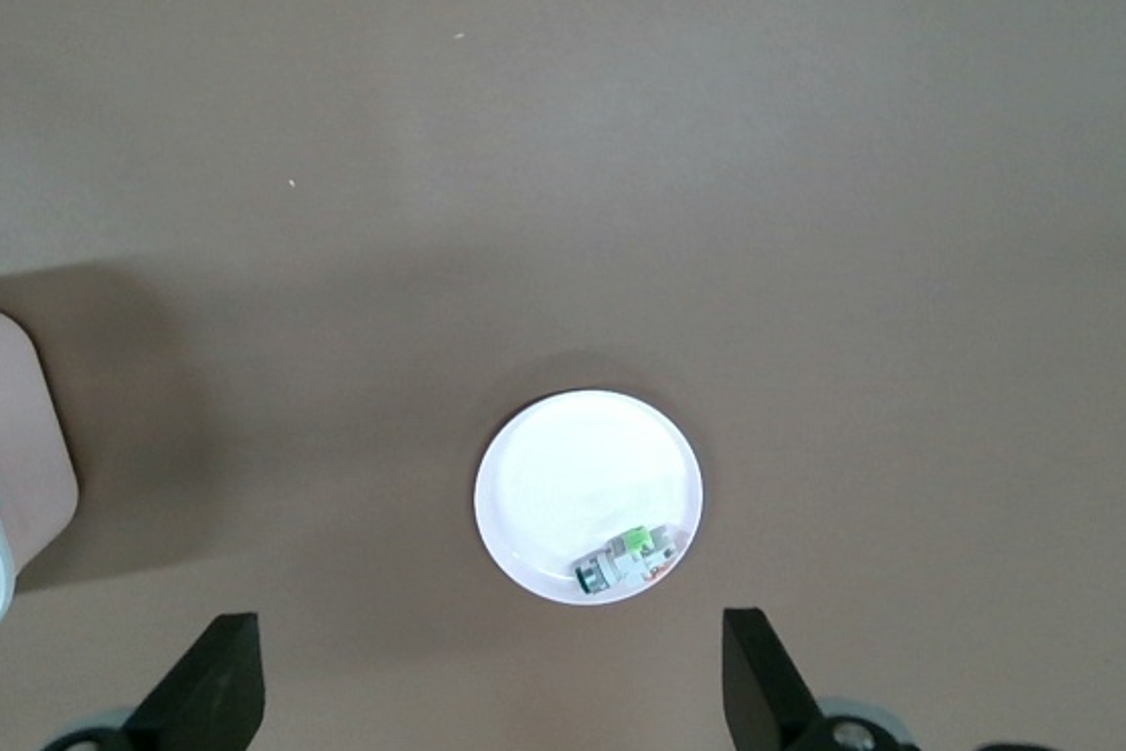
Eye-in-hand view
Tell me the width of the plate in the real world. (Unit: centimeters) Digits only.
18.6
